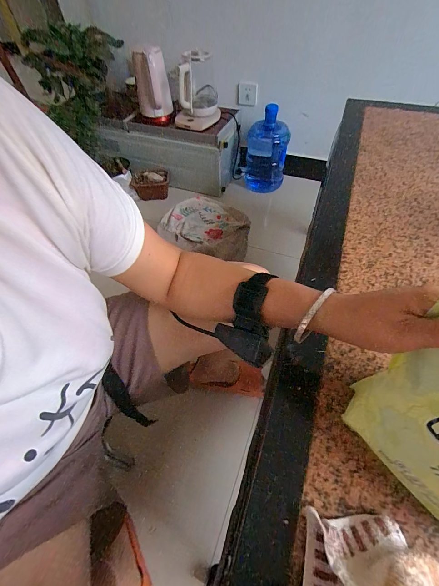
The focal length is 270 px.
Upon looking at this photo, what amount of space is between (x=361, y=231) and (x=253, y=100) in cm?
117.0

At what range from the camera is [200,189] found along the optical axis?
146.6cm

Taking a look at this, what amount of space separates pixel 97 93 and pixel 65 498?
1.67 meters

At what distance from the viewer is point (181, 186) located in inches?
58.75

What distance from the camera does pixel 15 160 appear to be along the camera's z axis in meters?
0.19

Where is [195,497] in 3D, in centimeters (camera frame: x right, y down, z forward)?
(-6.2, 52.8, 69.8)

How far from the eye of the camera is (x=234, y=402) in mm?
779

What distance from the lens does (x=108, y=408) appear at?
509 mm

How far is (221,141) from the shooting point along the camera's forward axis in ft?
3.92

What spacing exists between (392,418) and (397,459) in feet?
0.12

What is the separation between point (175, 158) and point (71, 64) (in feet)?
2.18

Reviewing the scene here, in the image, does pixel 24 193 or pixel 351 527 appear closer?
pixel 24 193

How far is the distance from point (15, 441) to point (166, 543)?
61.7 cm

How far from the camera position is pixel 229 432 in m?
0.76

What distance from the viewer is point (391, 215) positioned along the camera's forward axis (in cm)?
49.8

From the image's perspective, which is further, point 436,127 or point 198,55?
point 198,55

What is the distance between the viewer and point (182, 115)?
4.046 feet

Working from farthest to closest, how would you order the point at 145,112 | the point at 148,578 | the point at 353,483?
the point at 145,112 > the point at 148,578 > the point at 353,483

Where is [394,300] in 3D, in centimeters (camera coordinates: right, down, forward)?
(13.7, 0.6, 21.1)

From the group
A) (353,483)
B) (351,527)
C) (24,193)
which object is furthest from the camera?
(353,483)

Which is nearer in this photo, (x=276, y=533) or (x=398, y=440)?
(x=398, y=440)

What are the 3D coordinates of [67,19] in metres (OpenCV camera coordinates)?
(-0.738, -1.325, 1.310)

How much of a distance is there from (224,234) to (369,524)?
0.81m
